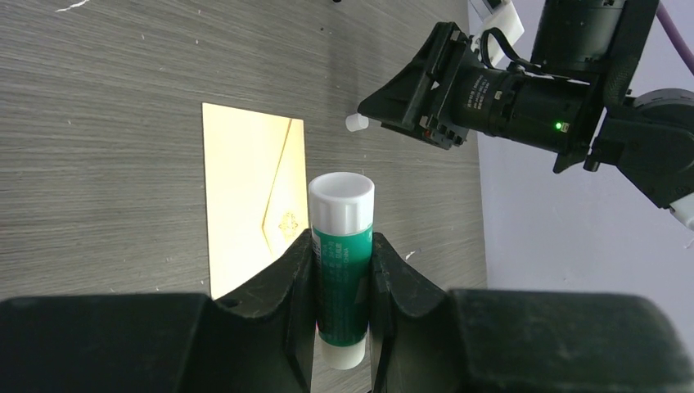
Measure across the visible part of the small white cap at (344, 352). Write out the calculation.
Actual size ≈ 1.5 cm
Edges: (322, 354), (364, 352)
Apparent size = √((364 - 322)² + (354 - 352)²) = 42 px
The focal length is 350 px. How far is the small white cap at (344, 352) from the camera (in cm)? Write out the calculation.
Depth = focal length · actual size / apparent size = 350 · 1.5 / 42 = 12.5 cm
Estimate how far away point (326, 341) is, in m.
0.124
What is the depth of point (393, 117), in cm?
35.1
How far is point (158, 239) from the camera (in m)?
0.263
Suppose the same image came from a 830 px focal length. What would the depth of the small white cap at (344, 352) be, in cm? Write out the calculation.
Depth = focal length · actual size / apparent size = 830 · 1.5 / 42 = 29.6 cm
